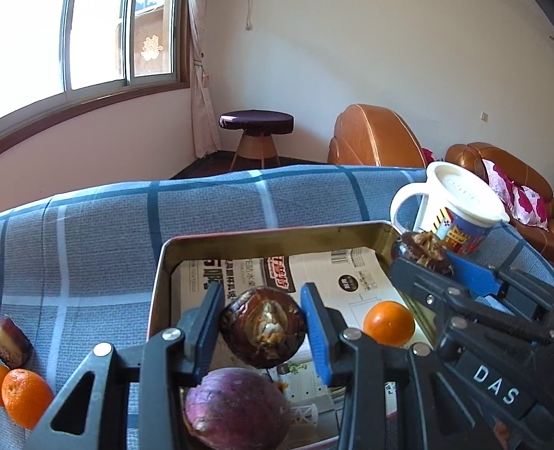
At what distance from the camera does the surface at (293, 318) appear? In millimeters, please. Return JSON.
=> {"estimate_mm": 101}
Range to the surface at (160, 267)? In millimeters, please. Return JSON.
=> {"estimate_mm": 139}
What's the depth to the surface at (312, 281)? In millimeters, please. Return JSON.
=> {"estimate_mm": 201}
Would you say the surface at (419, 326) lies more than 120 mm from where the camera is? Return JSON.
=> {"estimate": true}
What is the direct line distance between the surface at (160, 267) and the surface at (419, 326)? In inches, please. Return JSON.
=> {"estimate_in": 8.2}
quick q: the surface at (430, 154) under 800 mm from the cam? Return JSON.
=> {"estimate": false}
